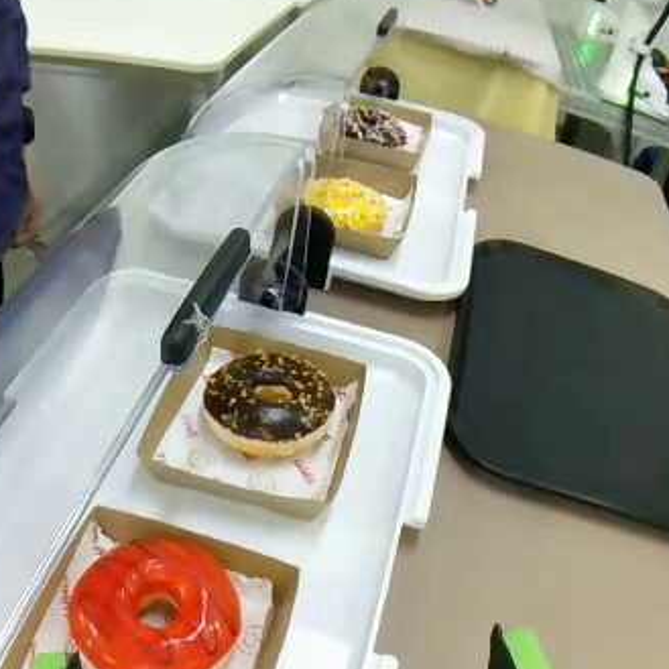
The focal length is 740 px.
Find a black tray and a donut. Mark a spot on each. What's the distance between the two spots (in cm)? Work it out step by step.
Black tray: at (584, 403), depth ≈ 58.8 cm
Donut: at (173, 578), depth ≈ 40.1 cm
Difference in the image plane ≈ 35.4 cm
Depth difference = 58.8 − 40.1 = 18.7 cm
Distance = √(difference in the image plane² + depth difference²) = √(35.4² + 18.7²) = 40.0 cm
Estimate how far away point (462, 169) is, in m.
0.836
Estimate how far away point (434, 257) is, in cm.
70.7
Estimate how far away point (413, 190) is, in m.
0.746
